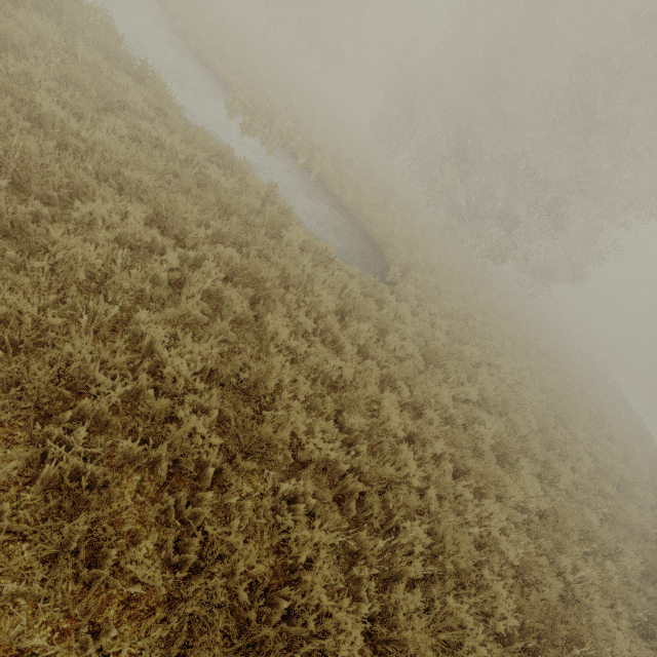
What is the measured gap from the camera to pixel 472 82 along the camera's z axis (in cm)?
1928

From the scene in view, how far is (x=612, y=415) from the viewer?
749 inches

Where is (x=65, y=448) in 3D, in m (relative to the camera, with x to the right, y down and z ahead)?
(-2.31, 1.05, 2.88)

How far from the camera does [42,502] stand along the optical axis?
2.61 m

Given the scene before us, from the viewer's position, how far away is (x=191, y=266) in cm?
545

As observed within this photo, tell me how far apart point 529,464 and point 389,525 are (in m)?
4.68

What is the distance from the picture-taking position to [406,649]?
330cm

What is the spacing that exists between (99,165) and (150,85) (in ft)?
14.8

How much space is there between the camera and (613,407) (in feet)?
70.7

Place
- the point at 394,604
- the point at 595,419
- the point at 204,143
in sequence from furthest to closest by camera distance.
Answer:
the point at 595,419 > the point at 204,143 > the point at 394,604

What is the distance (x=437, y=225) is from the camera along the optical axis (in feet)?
82.0

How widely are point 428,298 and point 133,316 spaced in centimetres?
959

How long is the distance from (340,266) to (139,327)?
5.84 m

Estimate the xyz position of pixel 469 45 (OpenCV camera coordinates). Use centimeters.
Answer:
(1061, -2127, 2470)

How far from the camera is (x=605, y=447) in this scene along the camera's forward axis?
1344 centimetres

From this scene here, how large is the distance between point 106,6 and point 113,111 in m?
8.28

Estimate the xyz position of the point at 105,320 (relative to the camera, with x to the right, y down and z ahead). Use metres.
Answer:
(-2.56, -0.09, 3.77)

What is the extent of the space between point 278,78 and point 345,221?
15.2 meters

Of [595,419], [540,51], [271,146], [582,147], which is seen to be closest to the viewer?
[271,146]

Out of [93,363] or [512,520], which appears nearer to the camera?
[93,363]

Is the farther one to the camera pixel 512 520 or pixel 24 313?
pixel 512 520

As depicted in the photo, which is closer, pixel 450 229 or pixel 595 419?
pixel 595 419
